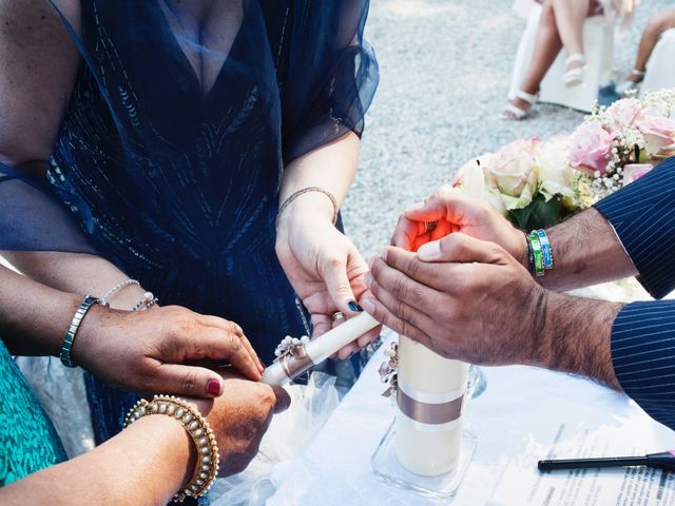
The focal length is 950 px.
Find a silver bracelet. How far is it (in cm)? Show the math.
Pixel: (75, 329)
Opposite edges: (61, 363), (90, 295)
Span in pixels = √((90 − 61)² + (363 − 295)²) = 74 px
True span ≈ 7.1 cm
Distance from the camera = focal length × true span / span in pixels = 950 × 7.1 / 74 = 91.1 cm
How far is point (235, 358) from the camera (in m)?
0.925
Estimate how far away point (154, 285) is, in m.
1.116
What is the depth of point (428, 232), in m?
0.947
